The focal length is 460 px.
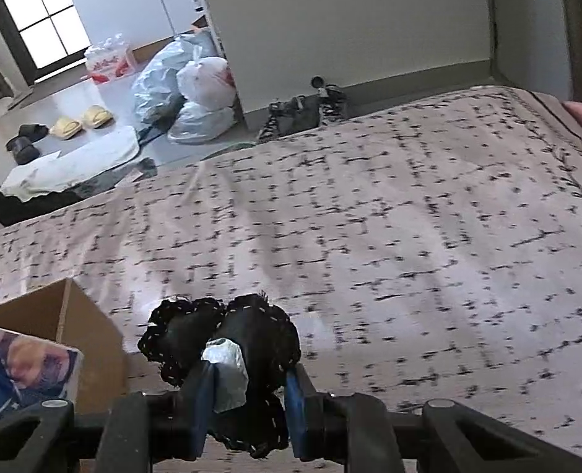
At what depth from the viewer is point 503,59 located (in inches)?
56.25

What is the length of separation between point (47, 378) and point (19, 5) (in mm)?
3296

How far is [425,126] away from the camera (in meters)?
0.51

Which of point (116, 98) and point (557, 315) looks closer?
point (557, 315)

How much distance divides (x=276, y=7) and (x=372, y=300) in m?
1.22

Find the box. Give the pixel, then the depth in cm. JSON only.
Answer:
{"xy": [77, 324], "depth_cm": 29.8}

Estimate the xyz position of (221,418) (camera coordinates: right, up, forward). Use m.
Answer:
(-0.021, -0.056, 0.133)

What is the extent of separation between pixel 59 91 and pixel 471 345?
2891mm

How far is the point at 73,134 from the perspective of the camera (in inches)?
75.56

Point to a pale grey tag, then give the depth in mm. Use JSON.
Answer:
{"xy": [225, 367], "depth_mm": 132}

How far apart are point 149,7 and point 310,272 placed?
7.947 feet

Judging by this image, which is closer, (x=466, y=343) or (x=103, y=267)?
(x=466, y=343)

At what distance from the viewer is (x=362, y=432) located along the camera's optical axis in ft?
0.26

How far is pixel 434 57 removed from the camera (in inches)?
58.46

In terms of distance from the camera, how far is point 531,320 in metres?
0.32

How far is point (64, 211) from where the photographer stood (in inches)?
22.34

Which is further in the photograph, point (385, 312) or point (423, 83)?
point (423, 83)

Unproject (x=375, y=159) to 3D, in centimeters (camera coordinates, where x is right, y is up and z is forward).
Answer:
(9.2, 8.3, 49.0)

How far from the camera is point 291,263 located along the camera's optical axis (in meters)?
0.42
